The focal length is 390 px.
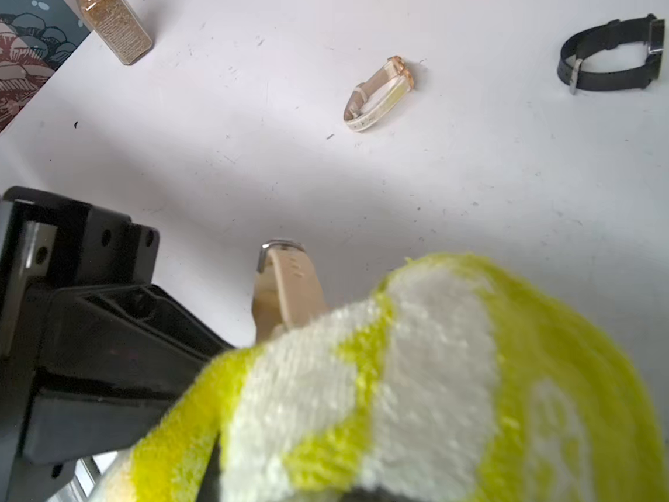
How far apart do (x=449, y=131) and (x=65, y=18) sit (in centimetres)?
59.8

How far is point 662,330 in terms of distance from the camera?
0.30 meters

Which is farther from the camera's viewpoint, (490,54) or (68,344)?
(490,54)

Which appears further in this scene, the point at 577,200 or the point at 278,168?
the point at 278,168

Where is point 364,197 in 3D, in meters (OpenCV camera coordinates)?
(0.023, -0.045, 0.355)

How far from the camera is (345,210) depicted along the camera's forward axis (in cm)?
35.4

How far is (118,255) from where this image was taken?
0.15m

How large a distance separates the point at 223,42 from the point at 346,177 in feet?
0.80

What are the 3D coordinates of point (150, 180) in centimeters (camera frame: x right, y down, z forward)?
(-20.5, -7.2, 40.2)

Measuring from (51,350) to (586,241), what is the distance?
0.33 metres

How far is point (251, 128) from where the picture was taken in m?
0.40

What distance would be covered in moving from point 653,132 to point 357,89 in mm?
220

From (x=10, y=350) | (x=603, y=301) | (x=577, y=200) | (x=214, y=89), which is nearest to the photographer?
(x=10, y=350)

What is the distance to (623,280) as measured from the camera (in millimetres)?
307

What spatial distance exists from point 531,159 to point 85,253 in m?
0.33

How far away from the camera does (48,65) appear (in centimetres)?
53.7

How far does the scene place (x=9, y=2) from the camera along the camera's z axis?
0.46 meters

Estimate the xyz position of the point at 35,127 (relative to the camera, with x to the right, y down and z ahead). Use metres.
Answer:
(-0.417, -0.160, 0.468)

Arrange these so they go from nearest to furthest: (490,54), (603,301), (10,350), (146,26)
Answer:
(10,350) → (603,301) → (490,54) → (146,26)

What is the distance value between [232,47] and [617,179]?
1.265 ft

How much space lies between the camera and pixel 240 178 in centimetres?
38.3

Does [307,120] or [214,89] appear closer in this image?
[307,120]

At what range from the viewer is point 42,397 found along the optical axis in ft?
0.34
